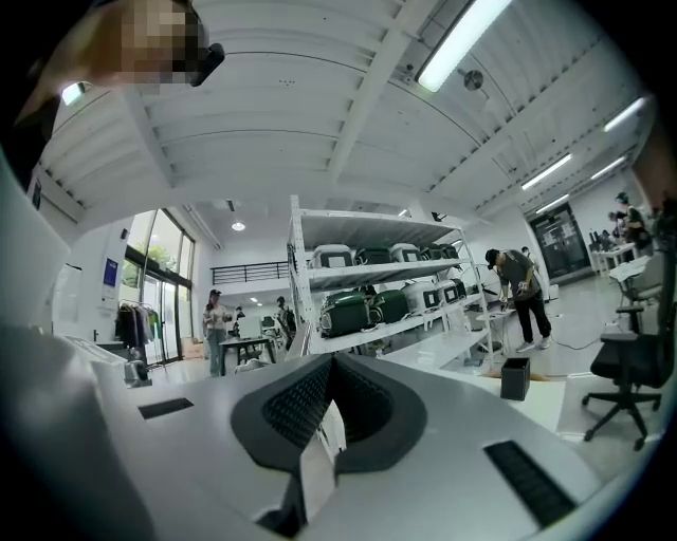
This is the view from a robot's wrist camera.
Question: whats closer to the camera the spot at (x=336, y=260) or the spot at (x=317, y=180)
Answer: spot at (x=336, y=260)

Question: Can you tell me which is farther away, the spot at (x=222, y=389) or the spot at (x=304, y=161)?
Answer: spot at (x=304, y=161)

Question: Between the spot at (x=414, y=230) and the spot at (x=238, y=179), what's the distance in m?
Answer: 2.04

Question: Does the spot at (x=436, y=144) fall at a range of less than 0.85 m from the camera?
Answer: no

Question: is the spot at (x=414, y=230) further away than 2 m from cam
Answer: no

